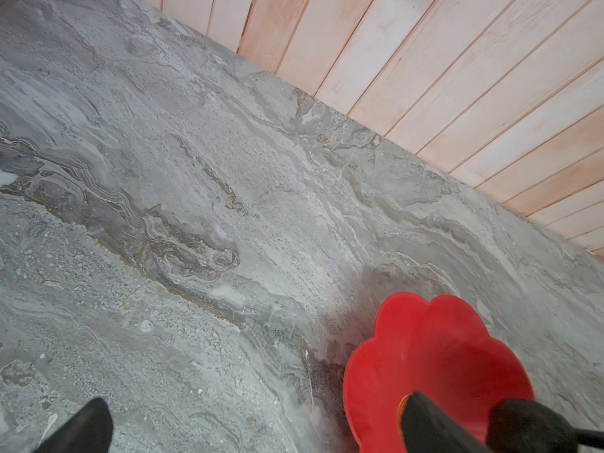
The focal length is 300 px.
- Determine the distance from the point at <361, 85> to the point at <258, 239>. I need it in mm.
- 301 millimetres.
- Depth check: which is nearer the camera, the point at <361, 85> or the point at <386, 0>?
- The point at <386, 0>.
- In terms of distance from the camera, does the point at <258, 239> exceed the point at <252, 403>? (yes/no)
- Yes.
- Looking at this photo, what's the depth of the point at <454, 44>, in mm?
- 440 millimetres.
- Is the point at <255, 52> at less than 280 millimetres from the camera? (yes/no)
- No.
